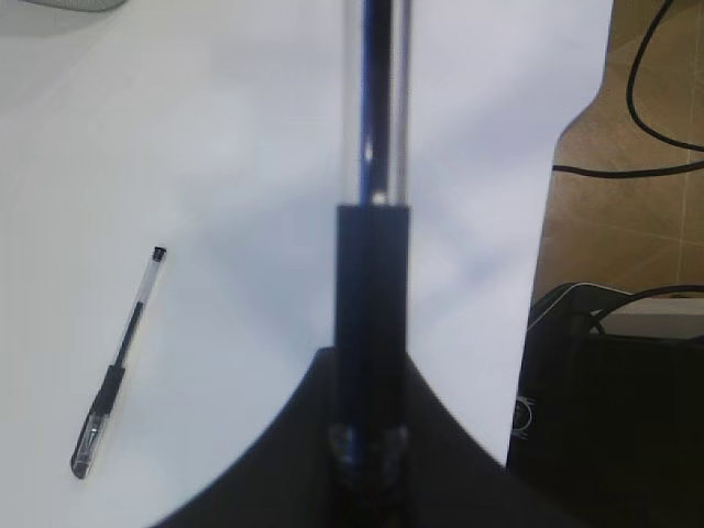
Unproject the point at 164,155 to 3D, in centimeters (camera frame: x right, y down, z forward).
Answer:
(-13.9, -6.7, 40.2)

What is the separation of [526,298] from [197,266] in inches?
8.63

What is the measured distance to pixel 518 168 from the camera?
37.6cm

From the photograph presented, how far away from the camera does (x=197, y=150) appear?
40.1 cm

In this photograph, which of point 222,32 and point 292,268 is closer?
point 292,268

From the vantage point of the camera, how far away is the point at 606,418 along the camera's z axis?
0.641 metres

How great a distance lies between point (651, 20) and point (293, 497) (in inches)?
58.36

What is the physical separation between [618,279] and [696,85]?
0.492m

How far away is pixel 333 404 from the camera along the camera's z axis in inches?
3.57

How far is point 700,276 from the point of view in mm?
1076

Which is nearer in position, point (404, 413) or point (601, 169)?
point (404, 413)

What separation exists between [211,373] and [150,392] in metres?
0.040

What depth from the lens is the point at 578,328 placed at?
823mm

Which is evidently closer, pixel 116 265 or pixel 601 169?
pixel 116 265

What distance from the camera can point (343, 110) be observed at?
401mm

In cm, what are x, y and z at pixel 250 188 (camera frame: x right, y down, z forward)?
(-7.3, -4.1, 38.7)

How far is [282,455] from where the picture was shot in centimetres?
7.7

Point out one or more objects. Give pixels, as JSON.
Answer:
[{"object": "clear pen", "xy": [374, 110]}]
